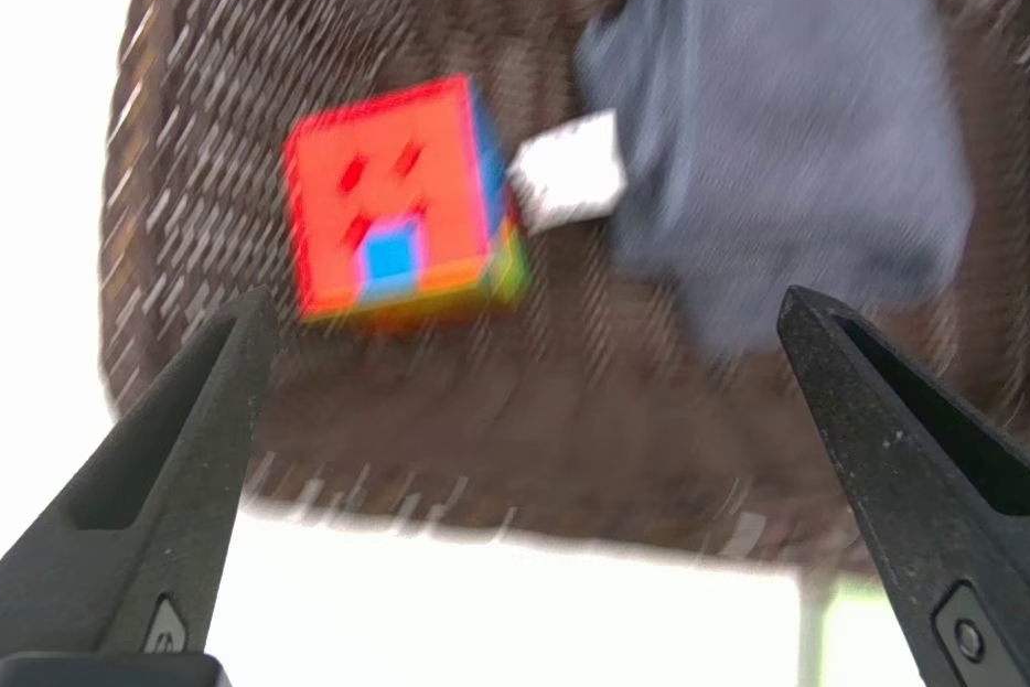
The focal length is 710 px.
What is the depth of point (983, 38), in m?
0.243
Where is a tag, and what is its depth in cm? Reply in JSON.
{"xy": [571, 172], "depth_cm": 23.0}
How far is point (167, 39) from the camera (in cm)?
19.8
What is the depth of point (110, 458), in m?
0.084
